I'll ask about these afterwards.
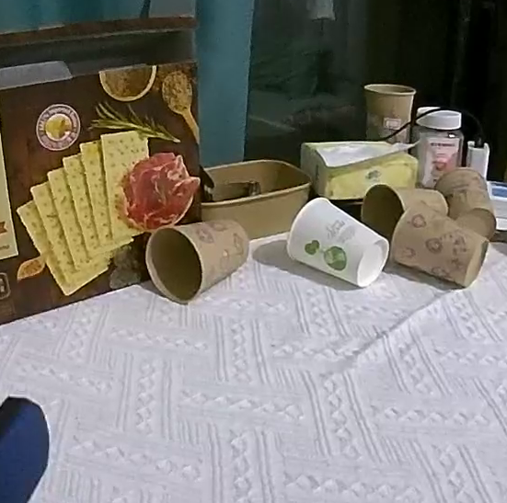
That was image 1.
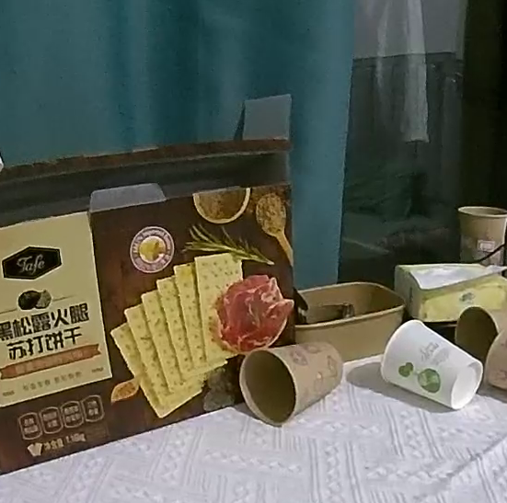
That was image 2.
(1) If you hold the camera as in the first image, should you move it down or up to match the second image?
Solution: Up.
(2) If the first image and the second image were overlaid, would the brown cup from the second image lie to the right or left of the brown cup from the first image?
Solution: Right.
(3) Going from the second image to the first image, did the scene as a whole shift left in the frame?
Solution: Yes.
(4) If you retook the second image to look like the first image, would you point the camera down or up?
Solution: Down.
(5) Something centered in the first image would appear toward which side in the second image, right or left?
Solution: Right.
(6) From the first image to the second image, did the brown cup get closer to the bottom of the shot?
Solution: Yes.
